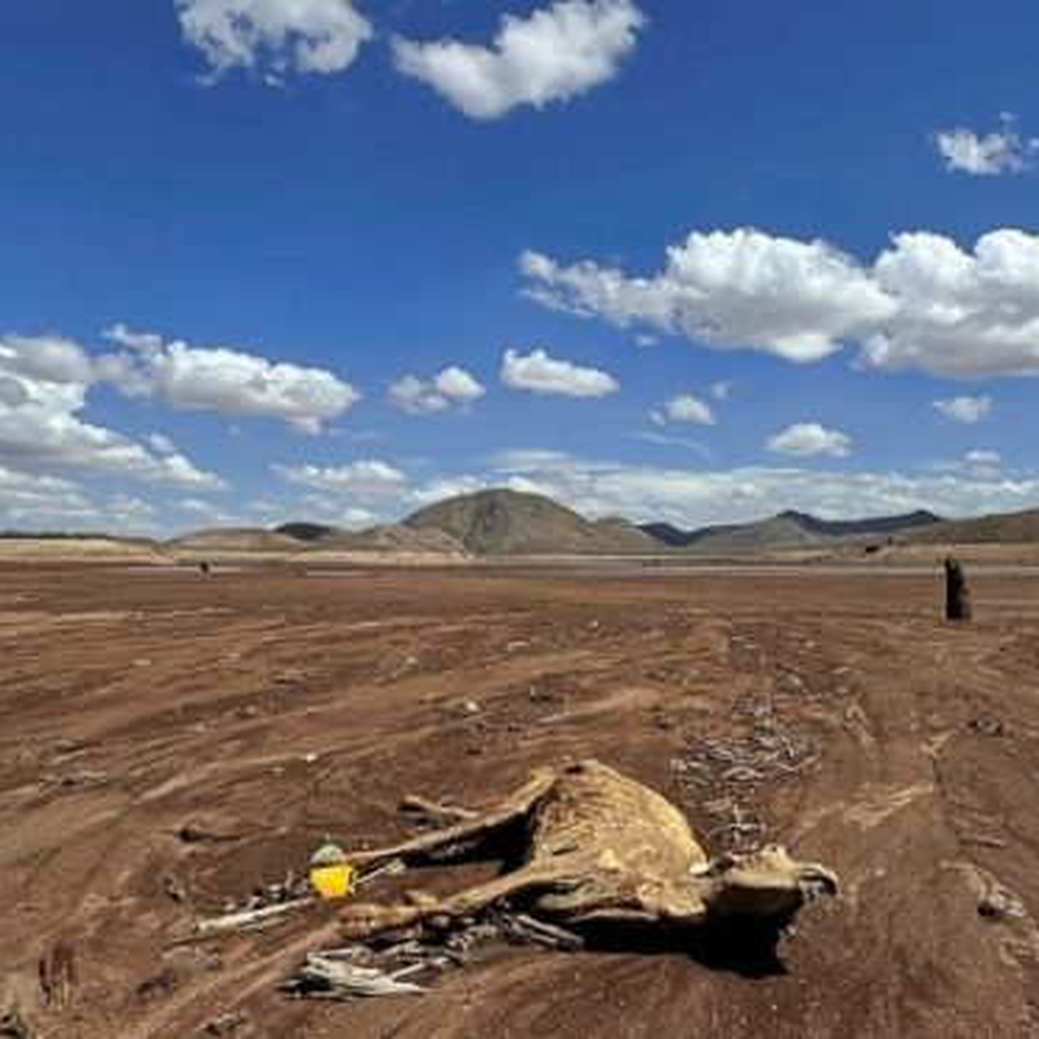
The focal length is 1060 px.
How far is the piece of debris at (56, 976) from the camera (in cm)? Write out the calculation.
Endpoints: (55, 942), (61, 1003)
Physical size ~ 36.2 cm
Size in pixels = sqrt((61 - 55)**2 + (1003 - 942)**2) = 61 px
Depth = focal length * physical size / size in pixels = 1060 * 36.2 / 61 = 629.0 cm
